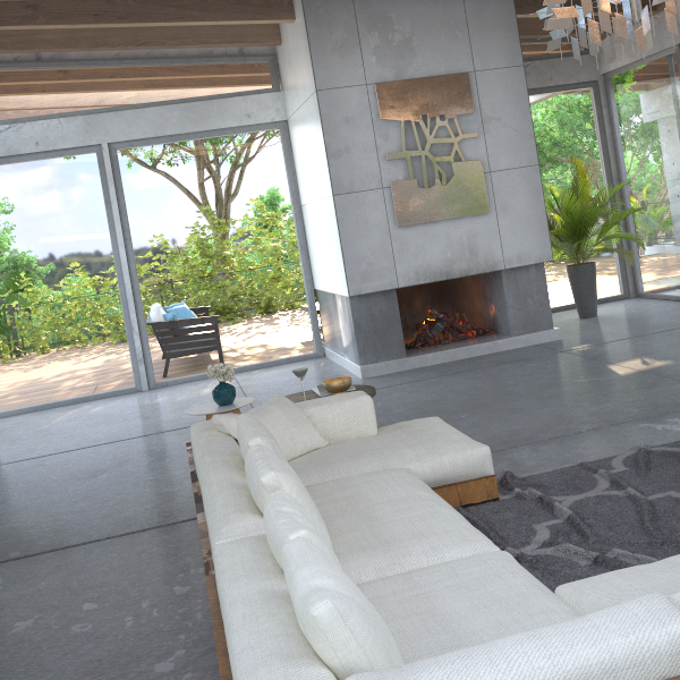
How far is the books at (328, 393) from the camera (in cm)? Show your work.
Edges: (316, 389), (353, 389)
Physical size ≈ 23.0 cm
Size in pixels = 353 - 316 = 37 px
Focal length ≈ 1010 px
Depth = focal length * physical size / size in pixels = 1010 * 23.0 / 37 = 627.8 cm
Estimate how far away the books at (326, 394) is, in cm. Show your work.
Edges: (311, 388), (356, 389)
Physical size ≈ 27.5 cm
Size in pixels = sqrt((356 - 311)^2 + (389 - 388)^2) = 45 px
Depth = focal length * physical size / size in pixels = 1010 * 27.5 / 45 = 617.2 cm
